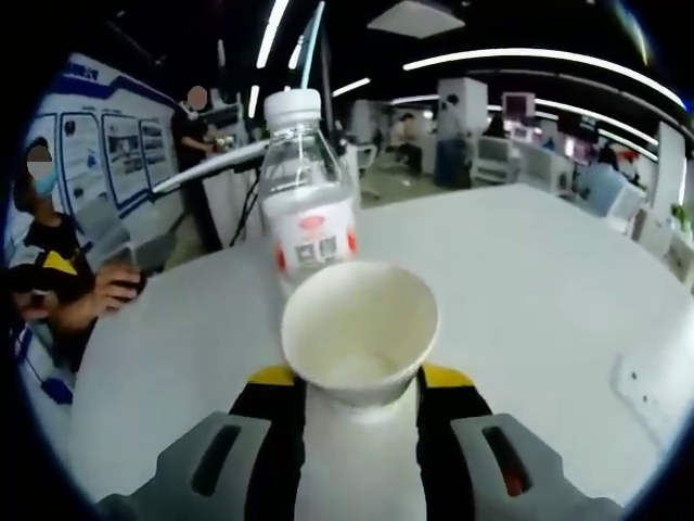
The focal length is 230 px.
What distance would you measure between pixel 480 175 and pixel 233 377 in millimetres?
2853

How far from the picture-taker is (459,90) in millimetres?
3103

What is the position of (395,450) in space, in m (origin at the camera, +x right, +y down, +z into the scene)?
(0.022, 0.111, 0.102)

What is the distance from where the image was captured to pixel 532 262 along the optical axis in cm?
24.5

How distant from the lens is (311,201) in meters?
0.115

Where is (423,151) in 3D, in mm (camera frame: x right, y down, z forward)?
(1190, -2043, 3706)

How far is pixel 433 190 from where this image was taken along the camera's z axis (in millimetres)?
3162

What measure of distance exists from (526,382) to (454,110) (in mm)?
3808

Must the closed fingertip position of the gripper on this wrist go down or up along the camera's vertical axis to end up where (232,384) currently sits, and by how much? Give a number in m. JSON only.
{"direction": "down", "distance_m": 0.039}

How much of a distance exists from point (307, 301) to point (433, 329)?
64 millimetres

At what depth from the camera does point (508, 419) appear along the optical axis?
4.9 centimetres

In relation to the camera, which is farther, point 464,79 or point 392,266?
point 464,79

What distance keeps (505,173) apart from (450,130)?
1.379 m

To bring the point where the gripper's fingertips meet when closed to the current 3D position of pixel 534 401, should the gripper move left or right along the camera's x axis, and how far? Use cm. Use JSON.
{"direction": "right", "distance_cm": 11.6}

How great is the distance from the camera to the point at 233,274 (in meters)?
0.270

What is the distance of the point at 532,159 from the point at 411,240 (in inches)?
87.76

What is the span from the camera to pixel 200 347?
6.71 inches

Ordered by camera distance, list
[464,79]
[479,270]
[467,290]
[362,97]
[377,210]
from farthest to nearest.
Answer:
1. [362,97]
2. [464,79]
3. [377,210]
4. [479,270]
5. [467,290]

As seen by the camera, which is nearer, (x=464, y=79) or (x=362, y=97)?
(x=464, y=79)

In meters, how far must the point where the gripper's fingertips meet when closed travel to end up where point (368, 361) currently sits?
0.016

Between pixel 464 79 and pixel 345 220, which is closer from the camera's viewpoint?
pixel 345 220

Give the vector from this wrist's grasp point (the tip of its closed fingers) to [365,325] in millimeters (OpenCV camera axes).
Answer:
(-6, -19, 8)

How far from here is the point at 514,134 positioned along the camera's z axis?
2.189 metres

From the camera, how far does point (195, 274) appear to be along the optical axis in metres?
0.277

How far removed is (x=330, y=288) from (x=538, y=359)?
6.97 inches

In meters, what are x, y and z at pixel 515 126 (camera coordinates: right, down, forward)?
(2.101, -1.834, 2.116)

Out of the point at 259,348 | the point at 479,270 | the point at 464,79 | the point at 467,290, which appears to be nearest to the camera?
the point at 259,348
